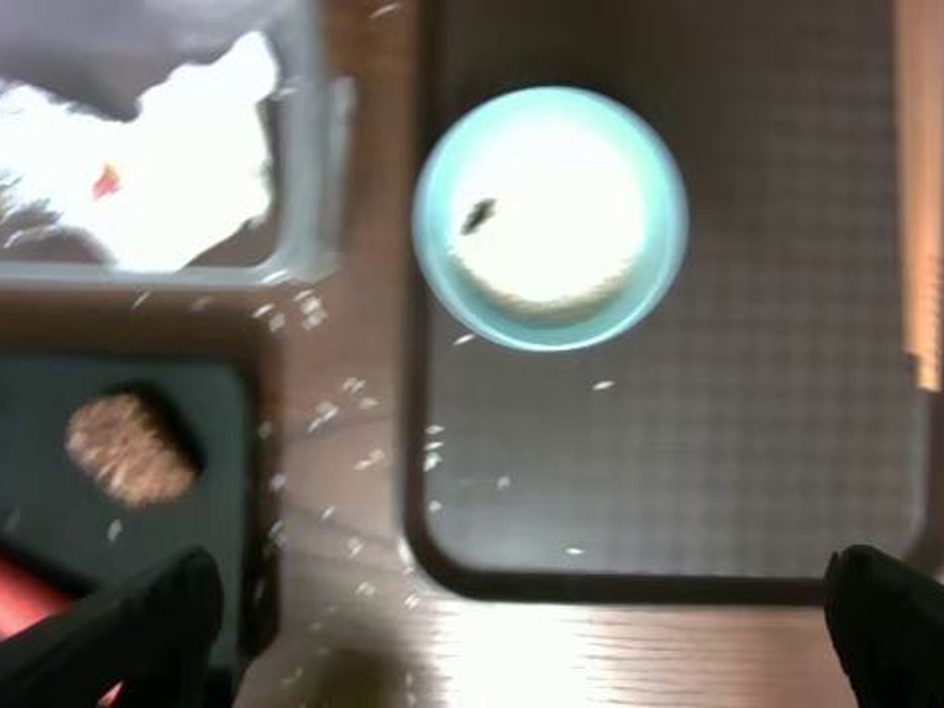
Q1. How far are the fingers' ends from the black tray at (673, 488)?
(a) 26.5 cm
(b) 42.5 cm
A1. a

Q2. How far are the fingers' ends from the carrot at (4, 598)?
(a) 21.1 cm
(b) 34.7 cm
A2. b

